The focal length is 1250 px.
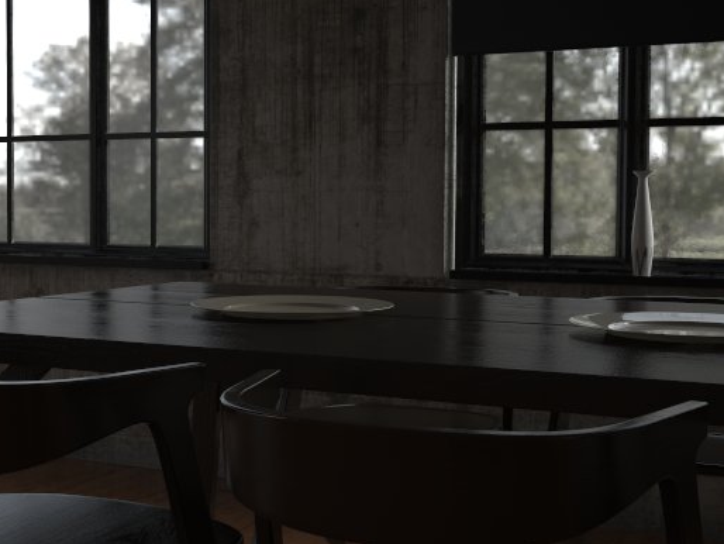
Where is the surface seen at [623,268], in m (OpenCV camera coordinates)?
(1.02, -0.02, 5.05)

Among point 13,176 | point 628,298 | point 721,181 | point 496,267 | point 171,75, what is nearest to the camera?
point 628,298

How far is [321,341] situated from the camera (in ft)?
8.54

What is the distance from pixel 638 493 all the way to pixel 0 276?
4980 mm

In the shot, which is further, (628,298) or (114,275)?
(114,275)

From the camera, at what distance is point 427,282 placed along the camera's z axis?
531 centimetres

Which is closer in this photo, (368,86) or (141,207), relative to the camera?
(368,86)

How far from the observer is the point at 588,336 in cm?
278

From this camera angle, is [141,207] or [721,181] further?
[141,207]

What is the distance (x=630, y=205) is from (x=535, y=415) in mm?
920

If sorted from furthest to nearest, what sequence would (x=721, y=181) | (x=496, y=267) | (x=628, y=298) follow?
1. (x=496, y=267)
2. (x=721, y=181)
3. (x=628, y=298)

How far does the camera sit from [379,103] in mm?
5353

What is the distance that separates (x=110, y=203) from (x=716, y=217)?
2.82 m

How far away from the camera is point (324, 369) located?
7.80 feet

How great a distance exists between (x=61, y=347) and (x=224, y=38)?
3.25m

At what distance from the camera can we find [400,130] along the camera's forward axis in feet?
17.5

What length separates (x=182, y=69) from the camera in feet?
19.2

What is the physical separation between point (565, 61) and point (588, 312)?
2.03 meters

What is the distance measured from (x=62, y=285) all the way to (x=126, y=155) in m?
0.72

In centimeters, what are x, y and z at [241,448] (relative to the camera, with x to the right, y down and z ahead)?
(-18, 26, 186)

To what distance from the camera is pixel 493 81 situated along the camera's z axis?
5257mm

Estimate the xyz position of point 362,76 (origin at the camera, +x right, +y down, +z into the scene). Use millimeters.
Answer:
(1, -839, 5380)

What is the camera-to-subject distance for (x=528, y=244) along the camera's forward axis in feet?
17.2
